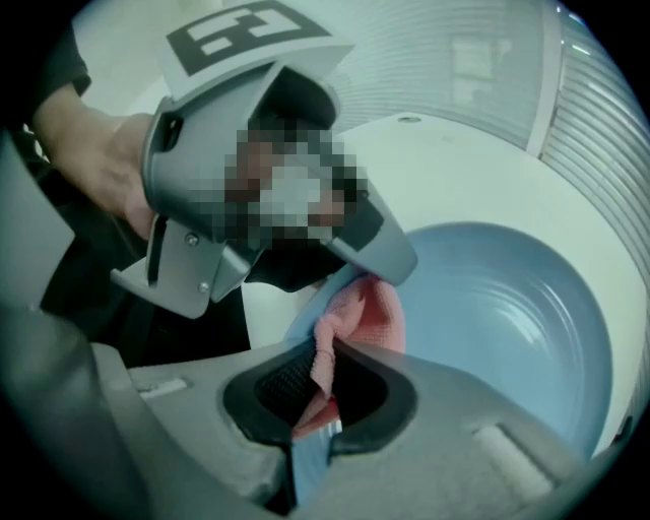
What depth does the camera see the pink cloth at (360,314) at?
98 millimeters
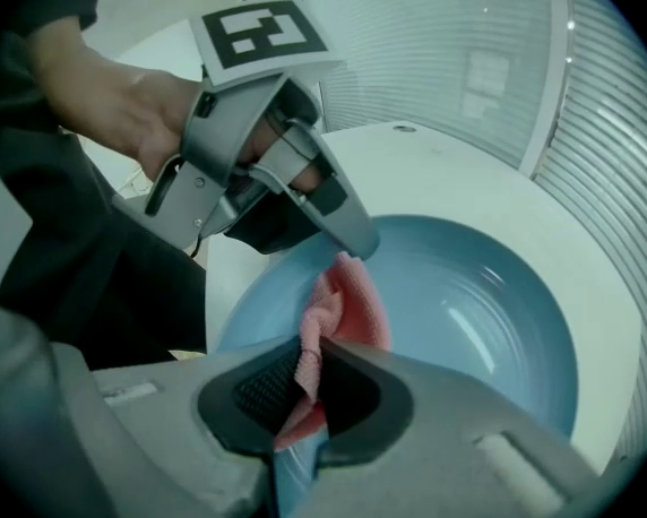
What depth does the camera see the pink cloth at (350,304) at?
104 millimeters
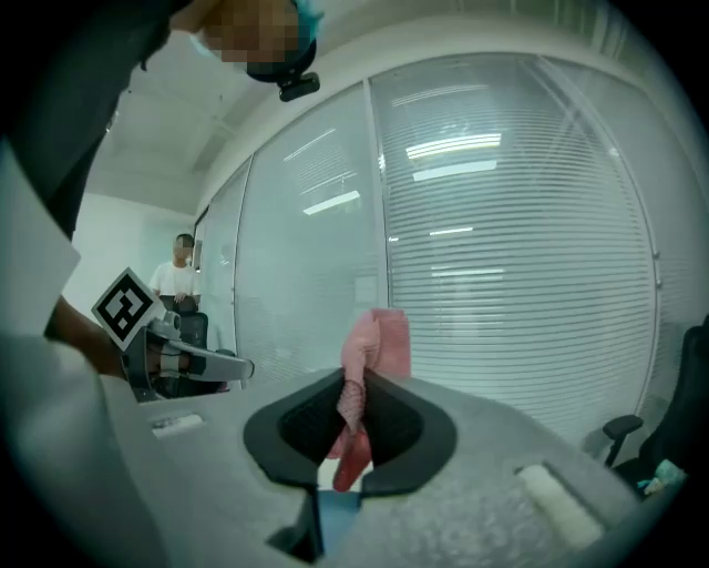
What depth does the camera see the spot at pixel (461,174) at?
444 millimeters
